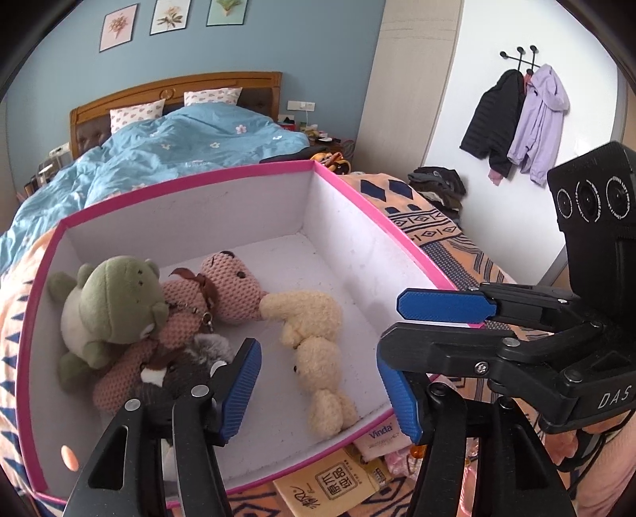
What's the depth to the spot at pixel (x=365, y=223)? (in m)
0.216

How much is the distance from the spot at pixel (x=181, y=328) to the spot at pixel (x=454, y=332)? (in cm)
15.9

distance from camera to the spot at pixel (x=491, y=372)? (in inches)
2.5

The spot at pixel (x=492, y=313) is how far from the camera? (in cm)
11.6

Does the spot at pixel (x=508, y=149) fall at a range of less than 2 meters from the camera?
Yes

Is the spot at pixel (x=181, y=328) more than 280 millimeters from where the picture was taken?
No

